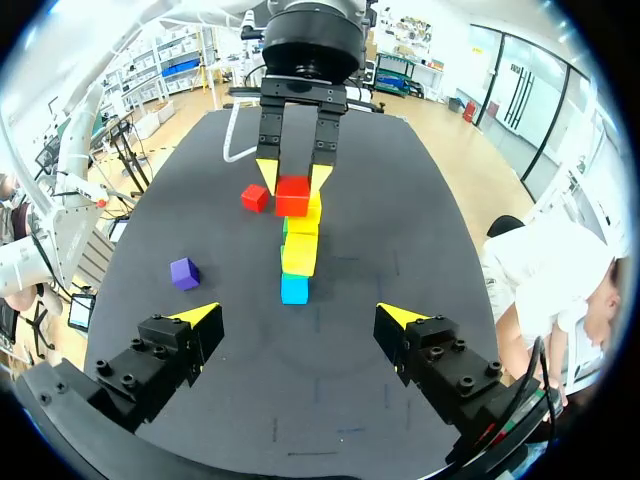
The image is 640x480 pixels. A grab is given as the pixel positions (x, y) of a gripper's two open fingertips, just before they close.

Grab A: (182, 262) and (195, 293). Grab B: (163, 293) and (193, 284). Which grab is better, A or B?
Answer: A

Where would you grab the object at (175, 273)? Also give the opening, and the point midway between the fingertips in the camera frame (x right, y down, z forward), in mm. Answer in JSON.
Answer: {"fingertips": [[177, 258], [196, 301]], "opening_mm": 78, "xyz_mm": [-167, 63, 254]}

